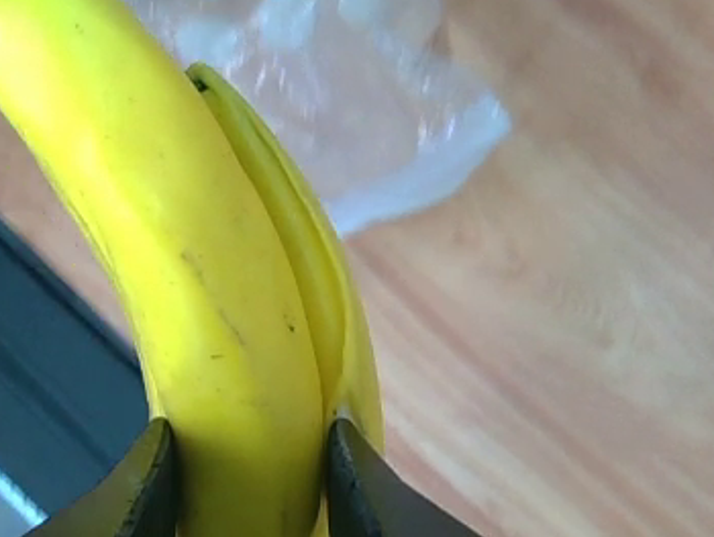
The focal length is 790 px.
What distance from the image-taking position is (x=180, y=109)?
4.85 inches

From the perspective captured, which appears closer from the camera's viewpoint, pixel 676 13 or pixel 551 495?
pixel 676 13

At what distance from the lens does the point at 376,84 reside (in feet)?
1.194

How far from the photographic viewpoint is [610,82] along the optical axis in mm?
342

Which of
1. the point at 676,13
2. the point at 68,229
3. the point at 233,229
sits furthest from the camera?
the point at 68,229

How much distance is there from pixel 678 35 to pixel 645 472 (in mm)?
186

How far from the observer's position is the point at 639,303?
354 mm

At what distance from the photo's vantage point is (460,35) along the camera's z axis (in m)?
0.352

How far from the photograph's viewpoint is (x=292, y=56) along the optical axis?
1.214ft

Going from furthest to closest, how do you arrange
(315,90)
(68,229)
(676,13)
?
1. (68,229)
2. (315,90)
3. (676,13)

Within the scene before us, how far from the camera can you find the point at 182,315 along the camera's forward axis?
0.122 meters

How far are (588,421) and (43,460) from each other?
0.302m

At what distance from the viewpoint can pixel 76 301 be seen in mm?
425

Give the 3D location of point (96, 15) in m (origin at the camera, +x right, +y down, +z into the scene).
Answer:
(-0.041, -0.040, 0.122)

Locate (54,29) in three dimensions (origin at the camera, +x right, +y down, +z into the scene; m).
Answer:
(-0.046, -0.037, 0.119)

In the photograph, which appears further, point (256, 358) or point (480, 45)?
point (480, 45)

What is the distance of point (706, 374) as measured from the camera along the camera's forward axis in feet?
1.155

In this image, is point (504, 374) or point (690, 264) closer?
point (690, 264)

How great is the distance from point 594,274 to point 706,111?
0.253 feet

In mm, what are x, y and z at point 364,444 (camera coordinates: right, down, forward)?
(1, 28, 125)

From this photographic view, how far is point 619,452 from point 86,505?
0.318 m

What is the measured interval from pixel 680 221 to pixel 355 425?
24.7 centimetres

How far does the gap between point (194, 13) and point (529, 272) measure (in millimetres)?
198
